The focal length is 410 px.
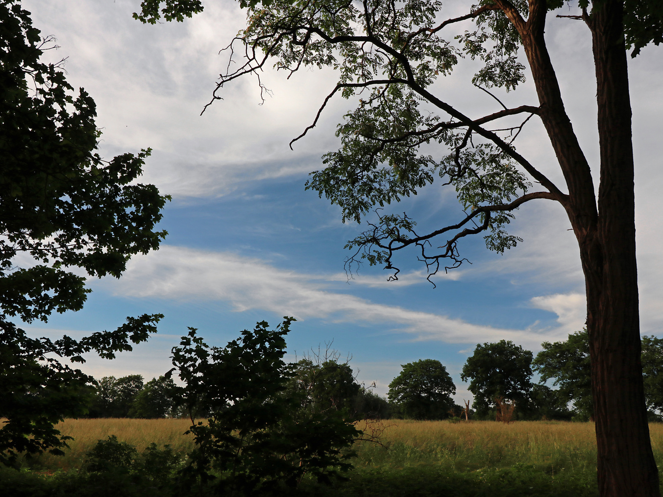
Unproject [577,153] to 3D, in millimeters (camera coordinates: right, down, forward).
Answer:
(3835, -1488, 6507)

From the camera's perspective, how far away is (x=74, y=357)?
7.51 meters

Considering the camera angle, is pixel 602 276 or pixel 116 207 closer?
pixel 602 276

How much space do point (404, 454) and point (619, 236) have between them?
9.48 metres

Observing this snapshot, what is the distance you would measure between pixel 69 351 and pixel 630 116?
33.3 feet

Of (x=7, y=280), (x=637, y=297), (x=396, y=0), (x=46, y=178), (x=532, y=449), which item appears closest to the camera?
(x=46, y=178)

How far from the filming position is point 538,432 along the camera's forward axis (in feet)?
50.8

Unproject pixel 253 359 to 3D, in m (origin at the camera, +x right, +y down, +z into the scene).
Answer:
(-1.21, 1.71, 6.34)

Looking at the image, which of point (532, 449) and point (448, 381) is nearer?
point (532, 449)

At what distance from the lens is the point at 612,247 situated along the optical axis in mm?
5742

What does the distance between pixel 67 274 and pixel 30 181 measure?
3.66 m

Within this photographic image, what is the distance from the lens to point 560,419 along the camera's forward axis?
154 ft

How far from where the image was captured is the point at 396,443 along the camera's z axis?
44.7 ft

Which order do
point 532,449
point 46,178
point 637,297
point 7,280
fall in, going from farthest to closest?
point 532,449, point 7,280, point 637,297, point 46,178

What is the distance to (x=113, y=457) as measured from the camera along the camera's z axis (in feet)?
27.2

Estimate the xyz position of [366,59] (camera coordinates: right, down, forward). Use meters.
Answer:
(0.88, -4.76, 10.36)

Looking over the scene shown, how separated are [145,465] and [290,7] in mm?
9916

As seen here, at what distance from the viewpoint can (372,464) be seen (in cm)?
1158

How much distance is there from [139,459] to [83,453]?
13.9 feet

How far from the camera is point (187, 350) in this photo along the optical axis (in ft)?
20.6

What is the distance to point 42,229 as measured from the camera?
22.7 ft

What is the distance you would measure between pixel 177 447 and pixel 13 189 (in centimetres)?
1033
